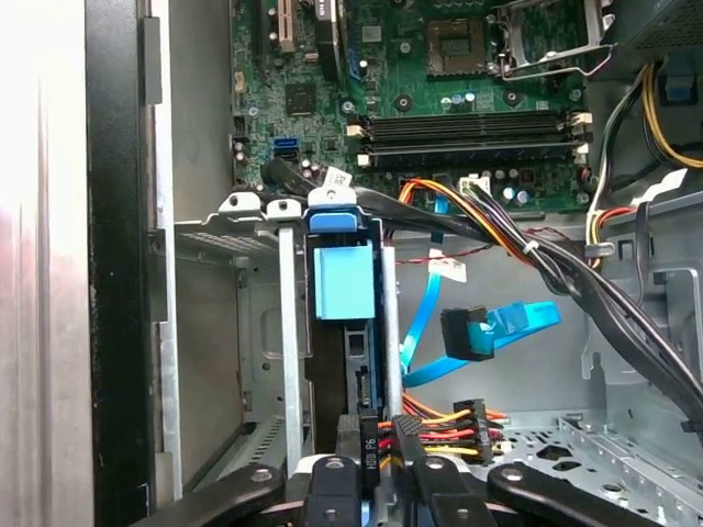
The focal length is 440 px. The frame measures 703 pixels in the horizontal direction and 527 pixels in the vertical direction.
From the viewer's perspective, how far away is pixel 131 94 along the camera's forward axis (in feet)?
0.479

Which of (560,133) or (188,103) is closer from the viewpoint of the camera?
(188,103)

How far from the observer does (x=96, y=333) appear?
0.468 feet

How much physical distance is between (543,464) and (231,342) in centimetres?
20.3

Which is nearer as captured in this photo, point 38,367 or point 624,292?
point 624,292

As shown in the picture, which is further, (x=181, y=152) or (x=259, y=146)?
(x=259, y=146)

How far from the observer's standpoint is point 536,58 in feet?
0.962

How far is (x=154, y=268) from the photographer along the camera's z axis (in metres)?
0.149

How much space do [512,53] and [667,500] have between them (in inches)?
10.64

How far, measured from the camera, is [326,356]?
0.162 m

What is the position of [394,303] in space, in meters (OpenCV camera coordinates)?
(0.018, 0.013, 0.168)

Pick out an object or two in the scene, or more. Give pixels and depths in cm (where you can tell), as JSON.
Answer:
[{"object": "light blue flat cable", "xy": [499, 329]}, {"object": "green motherboard", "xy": [438, 99], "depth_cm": 30.1}, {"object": "blue-framed silver disk", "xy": [345, 287], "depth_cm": 15.8}]

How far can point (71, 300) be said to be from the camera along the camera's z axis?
1.059ft

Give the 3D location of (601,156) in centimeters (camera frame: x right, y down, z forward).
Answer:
(17.0, -7.5, 29.0)

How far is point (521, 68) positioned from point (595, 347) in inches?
7.37

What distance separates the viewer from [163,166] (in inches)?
5.96

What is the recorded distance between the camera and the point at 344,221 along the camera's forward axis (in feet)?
0.504

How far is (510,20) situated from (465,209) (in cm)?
15.0
